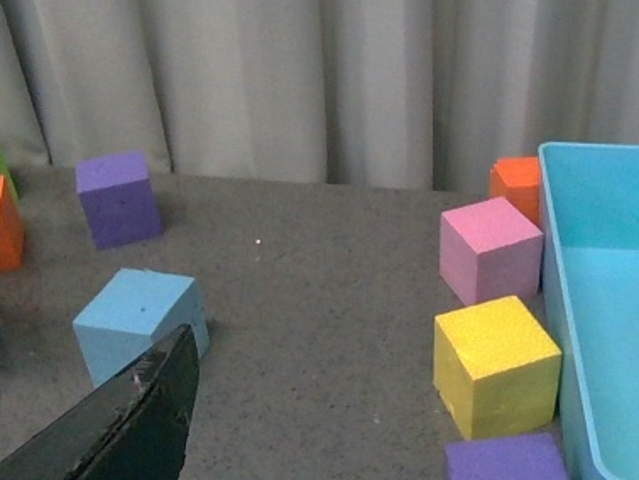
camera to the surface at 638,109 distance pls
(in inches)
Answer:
I'd estimate 24.3 inches.
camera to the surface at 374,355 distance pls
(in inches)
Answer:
I'd estimate 19.5 inches.
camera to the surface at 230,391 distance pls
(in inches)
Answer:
I'd estimate 18.9 inches.
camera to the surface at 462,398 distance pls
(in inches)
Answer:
I'd estimate 16.1 inches.
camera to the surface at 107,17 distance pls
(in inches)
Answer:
I'd estimate 25.3 inches.
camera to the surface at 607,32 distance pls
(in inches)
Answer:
I'd estimate 24.5 inches.
